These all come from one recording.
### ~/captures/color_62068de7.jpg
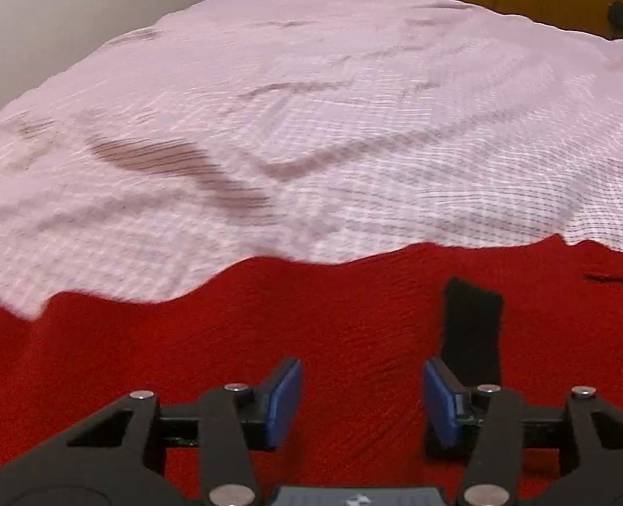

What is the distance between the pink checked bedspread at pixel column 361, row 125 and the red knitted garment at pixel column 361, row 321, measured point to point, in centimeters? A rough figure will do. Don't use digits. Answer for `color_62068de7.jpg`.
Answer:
twenty-five centimetres
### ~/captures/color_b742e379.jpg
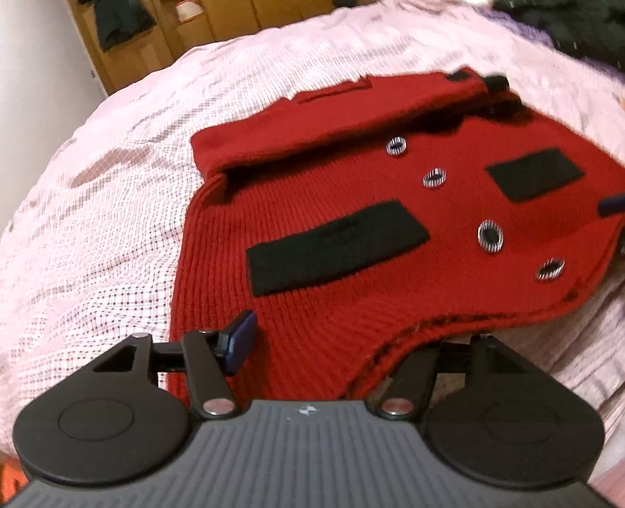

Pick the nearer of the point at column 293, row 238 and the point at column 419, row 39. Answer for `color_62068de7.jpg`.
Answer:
the point at column 293, row 238
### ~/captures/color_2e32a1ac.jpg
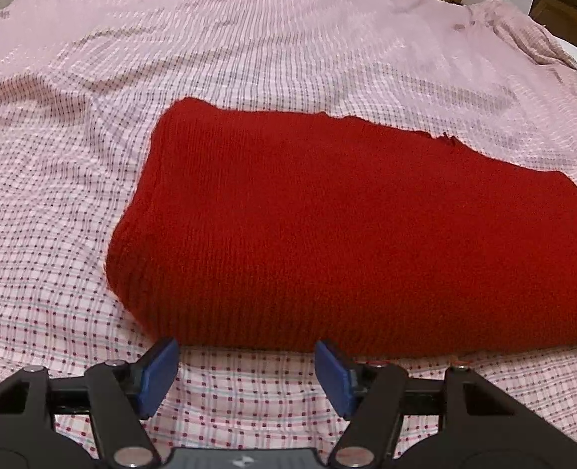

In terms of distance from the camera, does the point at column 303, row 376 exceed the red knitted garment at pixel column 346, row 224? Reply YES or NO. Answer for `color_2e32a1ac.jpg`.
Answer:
NO
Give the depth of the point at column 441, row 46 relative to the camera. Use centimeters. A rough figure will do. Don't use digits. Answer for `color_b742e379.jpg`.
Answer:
fifty-three centimetres
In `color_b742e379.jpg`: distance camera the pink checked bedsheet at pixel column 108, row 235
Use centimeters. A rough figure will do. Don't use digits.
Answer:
thirty-two centimetres
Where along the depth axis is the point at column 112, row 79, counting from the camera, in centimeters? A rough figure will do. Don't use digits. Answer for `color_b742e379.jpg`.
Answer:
two hundred fifty centimetres
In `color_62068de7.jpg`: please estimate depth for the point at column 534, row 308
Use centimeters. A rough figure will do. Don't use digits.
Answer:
twenty-five centimetres
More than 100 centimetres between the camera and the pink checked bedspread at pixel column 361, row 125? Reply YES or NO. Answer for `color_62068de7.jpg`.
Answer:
NO
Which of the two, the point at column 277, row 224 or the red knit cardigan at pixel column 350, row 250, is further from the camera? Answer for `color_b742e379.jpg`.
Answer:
the point at column 277, row 224
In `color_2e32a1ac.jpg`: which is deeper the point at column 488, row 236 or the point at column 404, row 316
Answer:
the point at column 488, row 236
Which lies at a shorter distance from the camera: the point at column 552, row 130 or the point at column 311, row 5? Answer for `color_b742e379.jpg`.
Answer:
the point at column 552, row 130
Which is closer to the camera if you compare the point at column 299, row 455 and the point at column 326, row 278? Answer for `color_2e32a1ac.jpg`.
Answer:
the point at column 299, row 455
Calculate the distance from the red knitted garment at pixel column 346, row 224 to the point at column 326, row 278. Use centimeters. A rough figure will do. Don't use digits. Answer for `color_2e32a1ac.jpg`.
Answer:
five centimetres
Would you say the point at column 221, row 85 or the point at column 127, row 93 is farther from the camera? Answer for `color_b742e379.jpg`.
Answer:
the point at column 127, row 93
